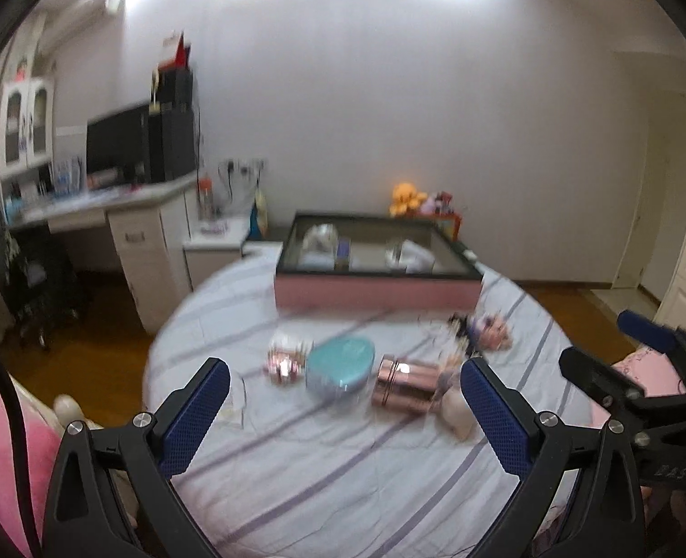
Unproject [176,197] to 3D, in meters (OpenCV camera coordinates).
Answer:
(-0.739, -0.362, 1.047)

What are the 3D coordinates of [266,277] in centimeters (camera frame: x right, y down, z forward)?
(-11.5, -0.2, 40.7)

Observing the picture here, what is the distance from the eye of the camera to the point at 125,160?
1085 mm

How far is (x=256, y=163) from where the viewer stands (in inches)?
53.01

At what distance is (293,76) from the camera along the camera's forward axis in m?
1.133

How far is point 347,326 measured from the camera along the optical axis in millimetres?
324

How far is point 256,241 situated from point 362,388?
1.179m

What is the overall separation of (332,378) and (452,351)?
0.155 metres

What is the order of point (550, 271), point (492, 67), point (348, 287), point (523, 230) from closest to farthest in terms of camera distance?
point (348, 287) → point (492, 67) → point (523, 230) → point (550, 271)

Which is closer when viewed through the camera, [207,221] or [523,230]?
[207,221]

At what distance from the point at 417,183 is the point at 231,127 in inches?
41.94

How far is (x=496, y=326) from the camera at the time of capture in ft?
0.975

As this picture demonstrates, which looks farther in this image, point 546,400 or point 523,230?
point 523,230

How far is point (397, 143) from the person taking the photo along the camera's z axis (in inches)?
53.25

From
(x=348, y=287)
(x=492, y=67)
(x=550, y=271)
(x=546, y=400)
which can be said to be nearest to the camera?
(x=546, y=400)

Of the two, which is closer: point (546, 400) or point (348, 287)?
point (546, 400)

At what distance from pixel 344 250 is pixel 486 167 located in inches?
58.91

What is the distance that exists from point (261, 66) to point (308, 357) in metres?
1.490

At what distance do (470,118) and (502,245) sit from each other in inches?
34.62

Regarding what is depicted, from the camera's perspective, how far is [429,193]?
150.0cm

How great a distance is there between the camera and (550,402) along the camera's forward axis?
0.213 m

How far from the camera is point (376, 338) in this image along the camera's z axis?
308 mm

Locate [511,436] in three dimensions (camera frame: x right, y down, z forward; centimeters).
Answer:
(5.0, 4.7, 6.2)
